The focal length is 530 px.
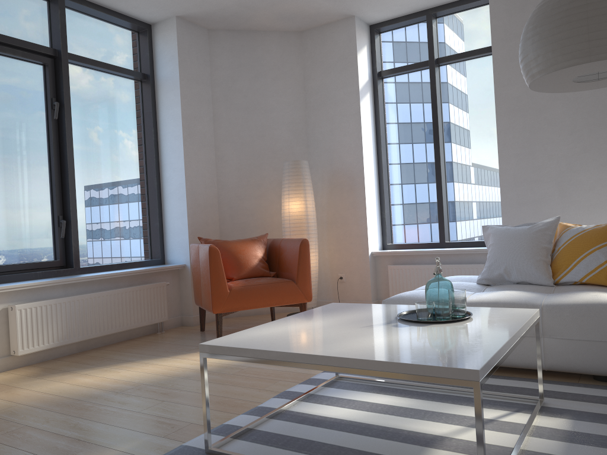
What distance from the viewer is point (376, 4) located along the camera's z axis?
5.08m

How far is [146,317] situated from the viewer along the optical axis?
15.2 ft

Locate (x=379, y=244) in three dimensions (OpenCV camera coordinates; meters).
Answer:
(0.80, 0.18, 5.54)

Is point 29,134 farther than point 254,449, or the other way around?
point 29,134

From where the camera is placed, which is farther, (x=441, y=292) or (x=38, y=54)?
(x=38, y=54)

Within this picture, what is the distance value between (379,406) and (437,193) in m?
3.17

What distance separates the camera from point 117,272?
14.6 ft

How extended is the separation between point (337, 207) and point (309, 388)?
2.89 m

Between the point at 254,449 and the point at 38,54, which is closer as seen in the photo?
the point at 254,449

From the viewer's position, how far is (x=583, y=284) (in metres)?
3.21

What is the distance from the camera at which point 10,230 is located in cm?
410

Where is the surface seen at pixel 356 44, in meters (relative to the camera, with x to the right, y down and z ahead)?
(0.54, -1.85, 5.31)

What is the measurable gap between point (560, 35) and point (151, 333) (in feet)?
13.2

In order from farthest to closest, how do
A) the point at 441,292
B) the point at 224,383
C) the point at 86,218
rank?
the point at 86,218, the point at 224,383, the point at 441,292

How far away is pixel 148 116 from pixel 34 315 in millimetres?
2295

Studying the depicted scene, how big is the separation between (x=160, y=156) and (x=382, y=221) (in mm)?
2376

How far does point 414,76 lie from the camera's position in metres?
5.48

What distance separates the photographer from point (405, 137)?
5.55 metres

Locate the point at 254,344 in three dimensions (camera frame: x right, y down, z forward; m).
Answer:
(-0.19, 0.45, 2.01)

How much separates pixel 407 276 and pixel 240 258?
5.57 feet

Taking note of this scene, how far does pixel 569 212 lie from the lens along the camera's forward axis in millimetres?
4328

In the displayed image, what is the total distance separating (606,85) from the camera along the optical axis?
8.05ft

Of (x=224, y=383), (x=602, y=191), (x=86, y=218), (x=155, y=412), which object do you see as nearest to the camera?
(x=155, y=412)
